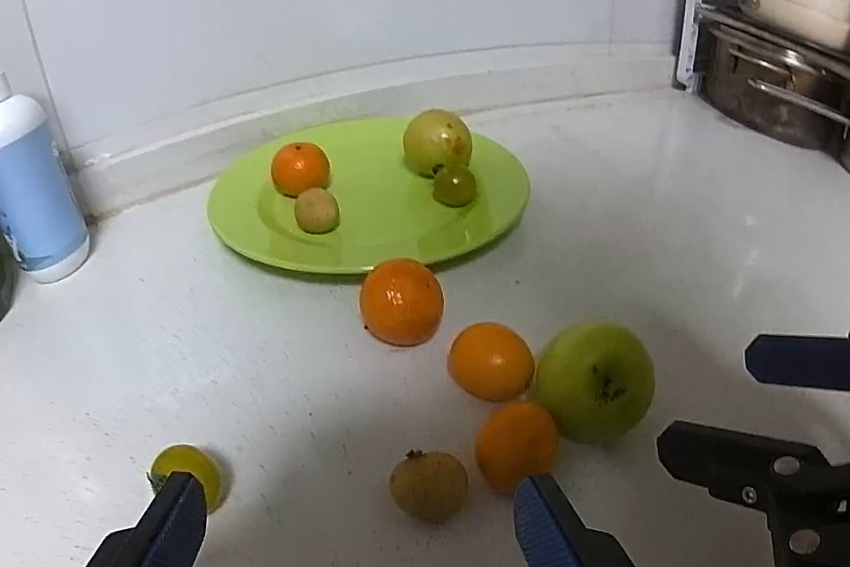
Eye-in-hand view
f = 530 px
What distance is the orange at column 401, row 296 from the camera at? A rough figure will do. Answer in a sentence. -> From the viewpoint of this photo, the orange at column 401, row 296 is 0.24 metres away.
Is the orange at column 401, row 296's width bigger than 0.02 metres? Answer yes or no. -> Yes.
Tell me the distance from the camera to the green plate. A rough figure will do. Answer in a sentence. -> Relative to the camera, the green plate sits at a depth of 0.34 metres.
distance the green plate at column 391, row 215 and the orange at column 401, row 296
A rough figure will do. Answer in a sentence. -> As the crow flies, the green plate at column 391, row 215 to the orange at column 401, row 296 is 0.12 metres.
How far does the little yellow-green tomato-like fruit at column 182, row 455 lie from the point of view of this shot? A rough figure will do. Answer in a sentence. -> The depth of the little yellow-green tomato-like fruit at column 182, row 455 is 0.19 metres.
